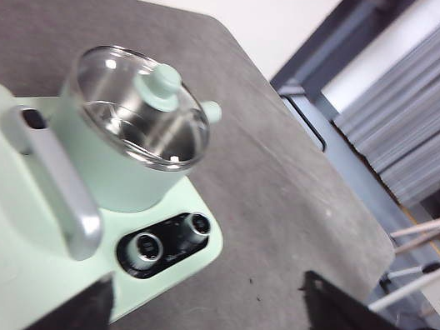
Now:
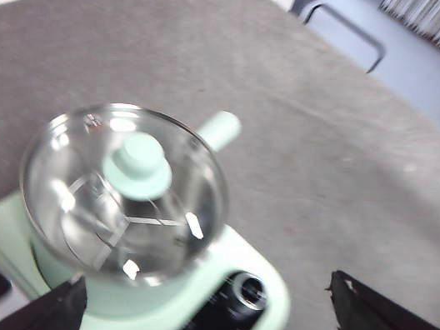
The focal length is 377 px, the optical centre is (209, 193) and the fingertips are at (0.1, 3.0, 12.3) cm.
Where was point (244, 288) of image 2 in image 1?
[195, 221]
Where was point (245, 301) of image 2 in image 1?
[194, 228]
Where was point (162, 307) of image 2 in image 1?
[132, 211]
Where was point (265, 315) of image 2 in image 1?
[203, 247]
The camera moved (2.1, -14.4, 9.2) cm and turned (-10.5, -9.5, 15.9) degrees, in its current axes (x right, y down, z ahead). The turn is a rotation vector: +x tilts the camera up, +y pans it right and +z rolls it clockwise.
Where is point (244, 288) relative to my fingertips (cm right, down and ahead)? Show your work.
Match in image 1: (195, 221)
Lens distortion: small
Without the rotation = (195, 221) rotated by (10.5, 9.5, -15.9) degrees = (256, 146)
Parallax in y = 146 - 288 = -142 px
Pixels from centre = 146 - 193 = -47 px
Depth = (focal length × move down - pixels from centre × move ahead) / parallax = (377 × (-14.4) - (-47) × 9.2) / (-142) = (-5428.8 - (-432.4)) / (-142) = -4996.4 / (-142) = 35.2 cm
Right of the camera = (x - centre x) × depth / focal length = (244 - 209) × 35.2 / 377 = 3.3 cm
Down from the camera = (y - centre y) × depth / focal length = (288 - 193) × 35.2 / 377 = 8.9 cm
Offset = (right, down, depth) - fingertips = (3.3, 8.9, 35.2) - (0.1, 3.0, 12.3) = (3.2, 5.9, 22.9) cm
Between the fingers? no
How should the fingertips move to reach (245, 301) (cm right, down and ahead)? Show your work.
Match in image 1: (194, 228)
Lens distortion: small
Without the rotation = (194, 228) rotated by (10.5, 9.5, -15.9) degrees = (257, 154)
Parallax in y = 154 - 301 = -147 px
Pixels from centre = 154 - 193 = -39 px
Depth = (focal length × move down - pixels from centre × move ahead) / parallax = (377 × (-14.4) - (-39) × 9.2) / (-147) = (-5428.8 - (-358.8)) / (-147) = -5070 / (-147) = 34.5 cm
Right of the camera = (x - centre x) × depth / focal length = (245 - 209) × 34.5 / 377 = 3.3 cm
Down from the camera = (y - centre y) × depth / focal length = (301 - 193) × 34.5 / 377 = 9.9 cm
Offset = (right, down, depth) - fingertips = (3.3, 9.9, 34.5) - (0.1, 3.0, 12.3) = (3.2, 6.9, 22.2) cm
Between the fingers? no
